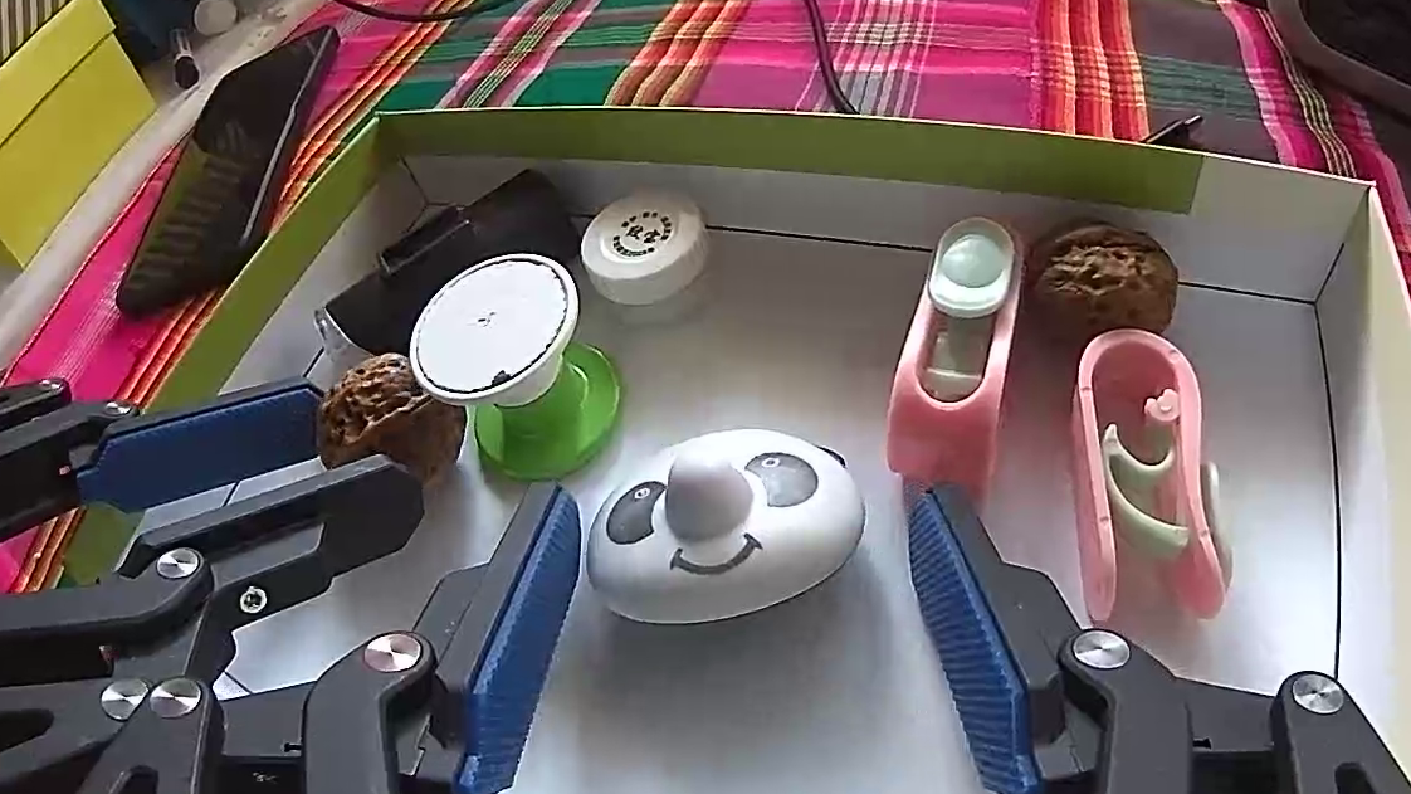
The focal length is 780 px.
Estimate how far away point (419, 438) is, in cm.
13.8
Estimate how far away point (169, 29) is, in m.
0.453
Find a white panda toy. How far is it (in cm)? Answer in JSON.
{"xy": [726, 542], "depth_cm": 11.0}
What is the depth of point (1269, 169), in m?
0.120
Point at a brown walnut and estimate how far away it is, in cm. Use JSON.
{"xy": [386, 425], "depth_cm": 13.6}
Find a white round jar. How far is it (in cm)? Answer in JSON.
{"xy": [647, 247], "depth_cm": 16.0}
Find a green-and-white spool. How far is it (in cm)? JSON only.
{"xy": [518, 369], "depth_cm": 12.8}
